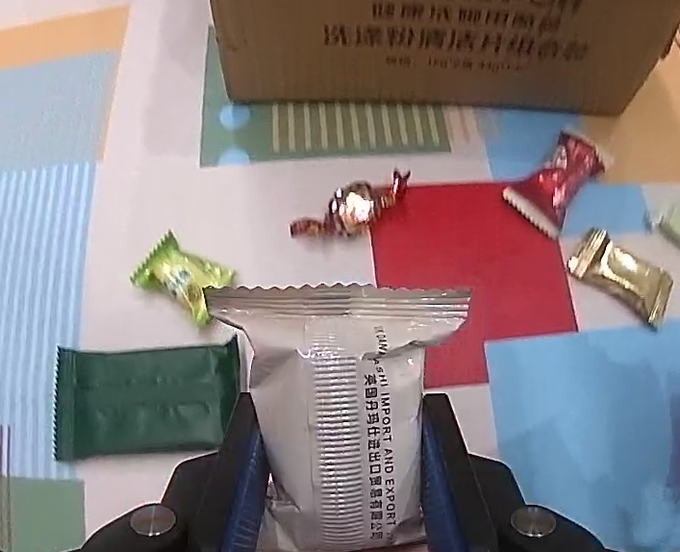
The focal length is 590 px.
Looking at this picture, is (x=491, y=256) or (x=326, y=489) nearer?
(x=326, y=489)

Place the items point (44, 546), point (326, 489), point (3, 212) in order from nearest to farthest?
point (326, 489), point (44, 546), point (3, 212)

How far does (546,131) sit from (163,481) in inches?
10.70

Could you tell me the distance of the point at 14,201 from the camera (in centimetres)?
29.5

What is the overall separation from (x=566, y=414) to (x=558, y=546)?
204 mm

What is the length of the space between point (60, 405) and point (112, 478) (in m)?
0.04

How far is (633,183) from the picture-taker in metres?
0.30

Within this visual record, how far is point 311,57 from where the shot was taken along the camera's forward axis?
27.8 centimetres

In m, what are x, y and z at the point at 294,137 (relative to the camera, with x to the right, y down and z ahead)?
(-0.024, -0.074, 0.311)

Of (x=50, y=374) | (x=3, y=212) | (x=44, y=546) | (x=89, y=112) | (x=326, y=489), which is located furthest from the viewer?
(x=89, y=112)

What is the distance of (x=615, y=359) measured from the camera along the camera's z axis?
0.27 metres

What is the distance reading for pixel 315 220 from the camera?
0.917 feet

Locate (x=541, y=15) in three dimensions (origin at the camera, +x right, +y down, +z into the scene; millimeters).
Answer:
(94, -121, 246)

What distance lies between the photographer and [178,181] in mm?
300

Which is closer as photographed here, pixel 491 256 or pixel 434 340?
pixel 434 340

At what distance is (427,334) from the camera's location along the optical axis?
10.9cm

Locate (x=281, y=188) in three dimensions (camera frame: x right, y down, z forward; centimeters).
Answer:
(-3.0, -4.4, 29.9)

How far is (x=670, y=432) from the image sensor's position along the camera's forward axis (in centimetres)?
25.3

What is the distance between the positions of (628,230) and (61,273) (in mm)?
301

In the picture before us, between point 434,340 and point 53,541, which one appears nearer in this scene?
point 434,340

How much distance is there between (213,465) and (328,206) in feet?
0.67

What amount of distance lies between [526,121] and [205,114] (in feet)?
0.60

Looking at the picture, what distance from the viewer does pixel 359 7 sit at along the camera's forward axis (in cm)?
24.6
